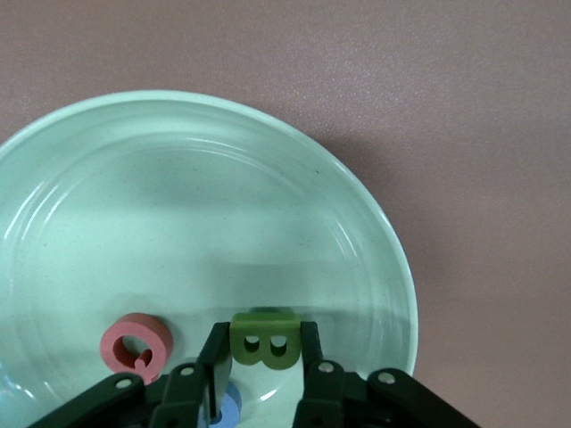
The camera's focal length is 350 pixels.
camera depth of the surface at <249, 269> = 157mm
Euclidean the blue letter at pixel <230, 414>–the surface at <323, 366> = 81mm
camera-to-blue letter at pixel <230, 414> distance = 168mm
the surface at <249, 269> distance from the surface at <451, 65> = 121mm
distance camera to the surface at <396, 168> = 147mm
distance camera to the surface at <58, 106> = 146mm
the surface at <78, 122> observed depth = 128mm
